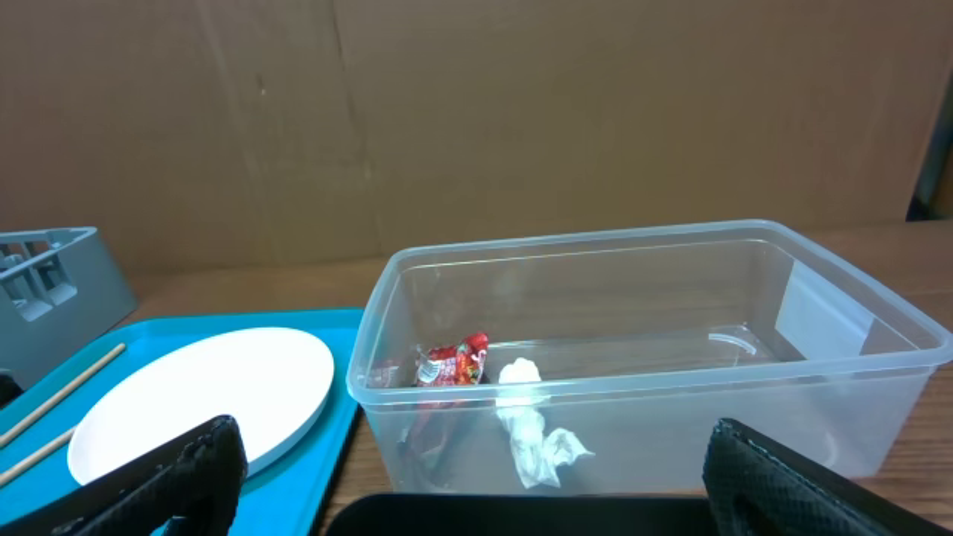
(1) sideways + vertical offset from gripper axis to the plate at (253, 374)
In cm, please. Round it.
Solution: Left: 19 centimetres, then down: 19 centimetres
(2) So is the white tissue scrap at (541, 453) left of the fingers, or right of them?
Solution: Right
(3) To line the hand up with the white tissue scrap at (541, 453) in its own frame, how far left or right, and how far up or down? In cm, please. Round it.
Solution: Right: 4 centimetres, then down: 14 centimetres
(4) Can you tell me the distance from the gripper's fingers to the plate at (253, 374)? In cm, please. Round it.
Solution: ~39 centimetres
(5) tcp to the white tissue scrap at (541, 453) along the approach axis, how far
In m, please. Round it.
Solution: ~0.14 metres
